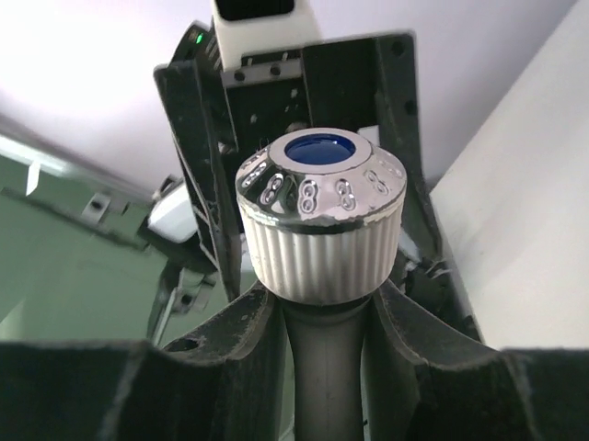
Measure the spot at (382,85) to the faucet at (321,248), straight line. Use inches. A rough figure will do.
6 inches
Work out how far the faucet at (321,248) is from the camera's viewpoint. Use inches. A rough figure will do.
3 inches
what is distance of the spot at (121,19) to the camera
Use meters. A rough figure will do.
0.67 meters
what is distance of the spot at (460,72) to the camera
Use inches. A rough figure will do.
26 inches
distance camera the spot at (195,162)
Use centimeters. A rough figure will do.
20 centimeters
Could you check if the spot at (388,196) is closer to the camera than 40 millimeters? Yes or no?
no
